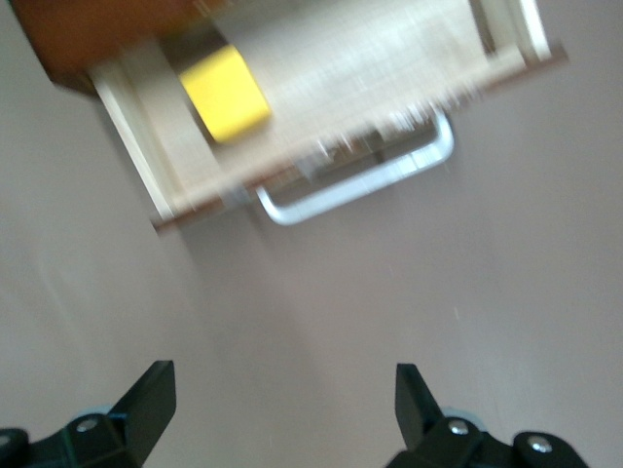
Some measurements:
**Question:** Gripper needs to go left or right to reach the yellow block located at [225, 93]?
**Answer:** Left

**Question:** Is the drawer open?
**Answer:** Yes, the drawer is open.

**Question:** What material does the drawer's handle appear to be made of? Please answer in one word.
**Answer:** Metal

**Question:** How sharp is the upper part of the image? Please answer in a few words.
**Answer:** Noticeably blurred, apparently by motion

